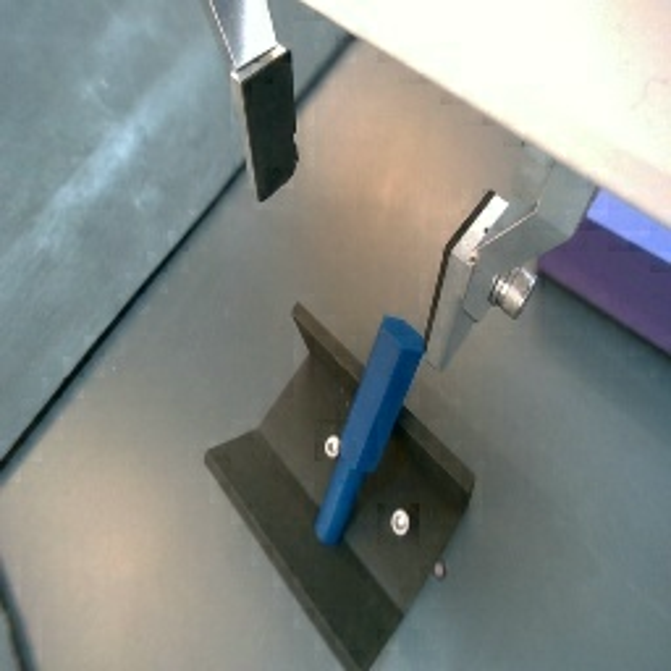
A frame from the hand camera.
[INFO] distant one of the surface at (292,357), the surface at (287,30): surface at (287,30)
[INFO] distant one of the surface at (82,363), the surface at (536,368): surface at (82,363)
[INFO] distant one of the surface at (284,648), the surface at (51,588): surface at (51,588)
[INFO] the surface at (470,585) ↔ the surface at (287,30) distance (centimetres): 35.6
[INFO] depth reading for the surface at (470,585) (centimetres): 21.3
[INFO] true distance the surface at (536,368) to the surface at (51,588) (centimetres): 32.8
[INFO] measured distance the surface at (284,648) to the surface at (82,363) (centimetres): 23.2
